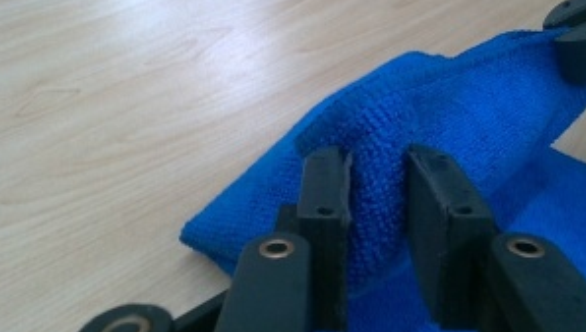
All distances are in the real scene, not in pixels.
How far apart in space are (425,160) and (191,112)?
162mm

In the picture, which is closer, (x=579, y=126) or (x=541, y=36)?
(x=541, y=36)

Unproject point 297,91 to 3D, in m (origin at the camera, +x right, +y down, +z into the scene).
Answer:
(0.003, -0.042, 0.239)

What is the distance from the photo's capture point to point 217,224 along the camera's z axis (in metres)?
0.138

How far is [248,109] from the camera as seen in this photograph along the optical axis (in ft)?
0.753

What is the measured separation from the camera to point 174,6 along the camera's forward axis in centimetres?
29.9

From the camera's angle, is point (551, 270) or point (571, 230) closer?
point (551, 270)

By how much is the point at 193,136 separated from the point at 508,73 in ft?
0.477

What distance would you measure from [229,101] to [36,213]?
101 millimetres

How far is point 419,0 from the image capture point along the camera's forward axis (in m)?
0.310

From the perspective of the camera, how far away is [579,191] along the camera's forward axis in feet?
0.596

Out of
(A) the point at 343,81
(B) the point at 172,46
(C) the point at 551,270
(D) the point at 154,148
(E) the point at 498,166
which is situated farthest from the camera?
(B) the point at 172,46

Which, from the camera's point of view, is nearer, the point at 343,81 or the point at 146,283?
the point at 146,283

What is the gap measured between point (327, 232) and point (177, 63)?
20.9 centimetres

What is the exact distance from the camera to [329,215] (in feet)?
0.240

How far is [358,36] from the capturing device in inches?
10.89

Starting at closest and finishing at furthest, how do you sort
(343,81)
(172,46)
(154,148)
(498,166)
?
(498,166)
(154,148)
(343,81)
(172,46)

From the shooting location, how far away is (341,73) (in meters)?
0.250

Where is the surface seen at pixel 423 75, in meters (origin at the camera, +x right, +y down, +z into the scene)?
(0.036, -0.025, 0.113)

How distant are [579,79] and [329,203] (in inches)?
5.02

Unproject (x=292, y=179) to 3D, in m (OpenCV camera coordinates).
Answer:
(0.000, 0.004, 0.122)

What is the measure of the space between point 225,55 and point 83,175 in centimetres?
10.7

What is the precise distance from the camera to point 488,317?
0.218ft
